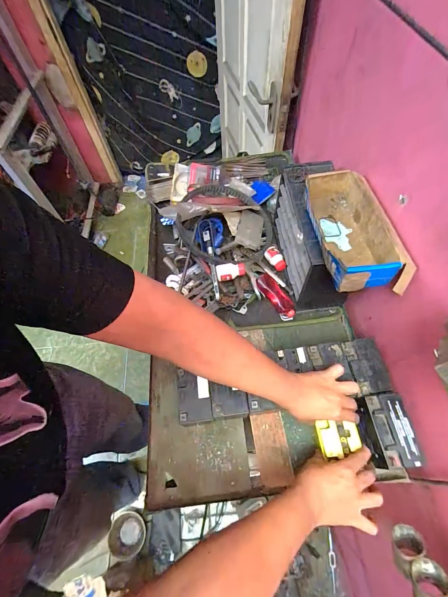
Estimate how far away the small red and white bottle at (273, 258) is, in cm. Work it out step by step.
Endpoints: (268, 248), (284, 270)
Physical size ≈ 7.6 cm
Size in the image = √((284 − 268)² + (270 − 248)²) = 27 px
Focal length ≈ 280 px
Distance = focal length × physical size ÷ size in the image = 280 × 7.6 ÷ 27 = 78.8 cm
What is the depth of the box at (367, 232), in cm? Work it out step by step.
Endpoints: (341, 170), (396, 294)
Physical size ≈ 26.4 cm
Size in the image = √((396 − 341)² + (294 − 170)²) = 136 px
Distance = focal length × physical size ÷ size in the image = 280 × 26.4 ÷ 136 = 54.4 cm
